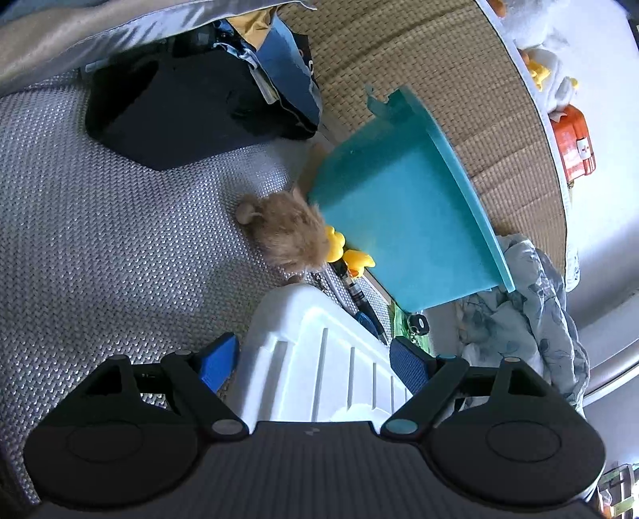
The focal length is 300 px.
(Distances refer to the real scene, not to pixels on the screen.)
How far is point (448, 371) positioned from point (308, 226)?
14.8 centimetres

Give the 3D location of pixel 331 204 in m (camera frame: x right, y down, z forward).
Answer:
(0.017, -0.064, 0.298)

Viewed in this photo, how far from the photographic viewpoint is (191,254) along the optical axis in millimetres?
171

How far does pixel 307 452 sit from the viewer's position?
0.052m

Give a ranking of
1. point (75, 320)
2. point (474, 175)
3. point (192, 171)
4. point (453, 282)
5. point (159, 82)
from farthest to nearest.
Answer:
point (474, 175) > point (453, 282) > point (192, 171) > point (159, 82) > point (75, 320)

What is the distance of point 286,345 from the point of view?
0.494 feet

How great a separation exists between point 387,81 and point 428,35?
0.426 feet

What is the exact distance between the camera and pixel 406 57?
427mm

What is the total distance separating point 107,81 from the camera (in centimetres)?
14.3

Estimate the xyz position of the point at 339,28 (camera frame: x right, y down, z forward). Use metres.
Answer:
(0.042, -0.423, 0.402)

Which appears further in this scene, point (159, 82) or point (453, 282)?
point (453, 282)

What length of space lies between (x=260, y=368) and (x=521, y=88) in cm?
67.8

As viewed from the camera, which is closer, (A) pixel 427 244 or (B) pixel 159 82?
(B) pixel 159 82

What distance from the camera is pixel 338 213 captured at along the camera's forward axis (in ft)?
0.991

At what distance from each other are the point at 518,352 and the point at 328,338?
0.441 m

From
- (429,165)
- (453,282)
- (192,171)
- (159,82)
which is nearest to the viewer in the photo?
(159,82)

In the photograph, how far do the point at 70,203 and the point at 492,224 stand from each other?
77.6 cm

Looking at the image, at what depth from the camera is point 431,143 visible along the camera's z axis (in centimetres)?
22.5

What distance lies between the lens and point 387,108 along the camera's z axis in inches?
9.97

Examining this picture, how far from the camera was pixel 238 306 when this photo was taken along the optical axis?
184 mm

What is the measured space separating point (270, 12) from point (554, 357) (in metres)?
0.682

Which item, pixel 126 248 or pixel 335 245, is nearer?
pixel 126 248

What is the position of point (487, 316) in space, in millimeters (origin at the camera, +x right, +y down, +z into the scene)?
(334, 94, 509)
